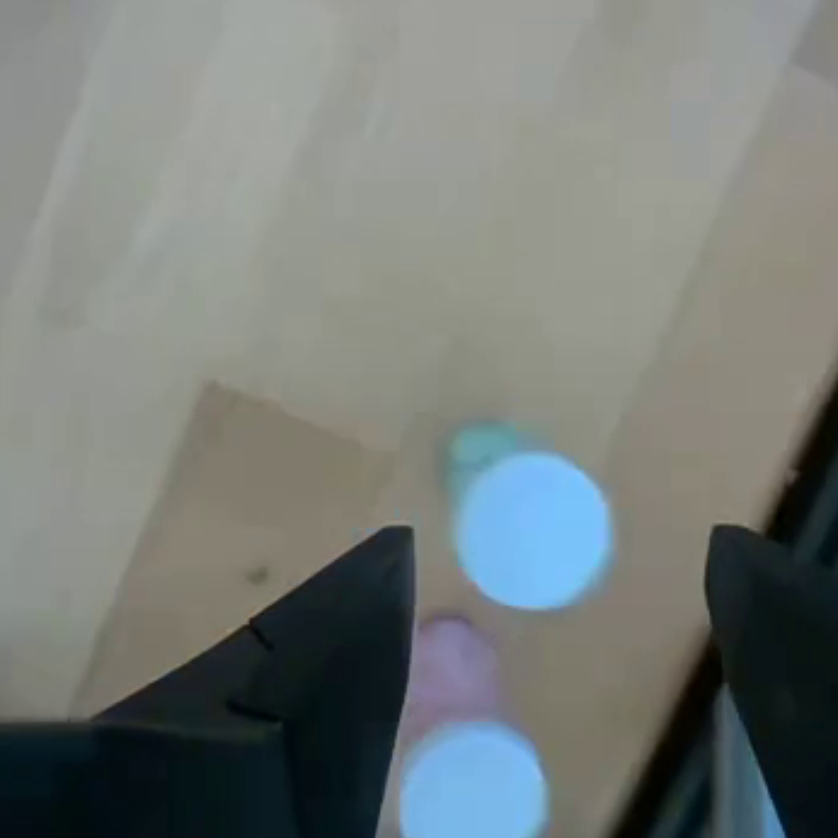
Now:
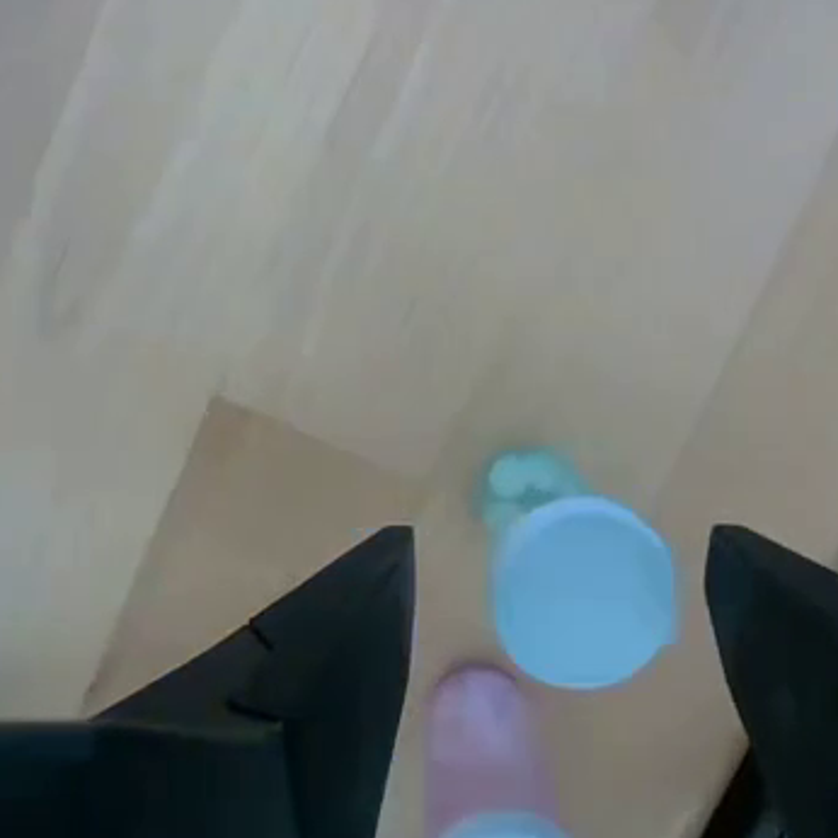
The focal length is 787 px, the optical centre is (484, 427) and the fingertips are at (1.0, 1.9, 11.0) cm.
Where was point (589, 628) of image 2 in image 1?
[537, 554]
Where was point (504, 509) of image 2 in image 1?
[466, 474]
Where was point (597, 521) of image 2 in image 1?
[540, 467]
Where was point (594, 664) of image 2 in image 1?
[547, 589]
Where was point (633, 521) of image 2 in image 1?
[576, 474]
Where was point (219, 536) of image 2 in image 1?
[214, 507]
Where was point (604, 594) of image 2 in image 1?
[548, 526]
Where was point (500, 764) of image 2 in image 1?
[467, 691]
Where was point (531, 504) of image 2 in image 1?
[489, 466]
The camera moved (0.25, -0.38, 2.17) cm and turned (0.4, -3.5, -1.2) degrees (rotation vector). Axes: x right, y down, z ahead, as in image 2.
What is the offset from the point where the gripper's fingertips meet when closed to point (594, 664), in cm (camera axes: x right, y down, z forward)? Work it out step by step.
Same point in image 1: (547, 589)
Lens distortion: small
With the camera's turn undone = (547, 589) rotated by (-0.4, 3.5, 1.2) degrees = (592, 598)
Disparity in y = 598 − 664 = -66 px
Pixels from centre = 598 − 427 = 171 px
Depth = (focal length × move down − pixels from centre × move ahead) / disparity = (787 × (-0.38) − 171 × 2.17) / (-66) = (-299.06 − 371.07) / (-66) = -670.13 / (-66) = 10.2 cm
Right of the camera = (x − centre x) × depth / focal length = (594 − 484) × 10.2 / 787 = 1.4 cm
Down from the camera = (y − centre y) × depth / focal length = (664 − 427) × 10.2 / 787 = 3.1 cm
Offset = (right, down, depth) − fingertips = (1.4, 3.1, 10.2) − (1.0, 1.9, 11.0) = (0.4, 1.2, -0.8) cm
If I closed now, would that point be between the fingertips? yes
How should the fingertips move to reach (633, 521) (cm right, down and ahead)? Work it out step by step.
Same point in image 1: (576, 474)
Lens distortion: small
With the camera's turn undone = (576, 474) rotated by (-0.4, 3.5, 1.2) degrees = (624, 482)
Disparity in y = 482 − 521 = -39 px
Pixels from centre = 482 − 427 = 55 px
Depth = (focal length × move down − pixels from centre × move ahead) / disparity = (787 × (-0.38) − 55 × 2.17) / (-39) = (-299.06 − 119.35) / (-39) = -418.41 / (-39) = 10.7 cm
Right of the camera = (x − centre x) × depth / focal length = (633 − 484) × 10.7 / 787 = 2.0 cm
Down from the camera = (y − centre y) × depth / focal length = (521 − 427) × 10.7 / 787 = 1.3 cm
Offset = (right, down, depth) − fingertips = (2.0, 1.3, 10.7) − (1.0, 1.9, 11.0) = (1.0, -0.6, -0.3) cm
If I closed now, would that point be between the fingertips? yes
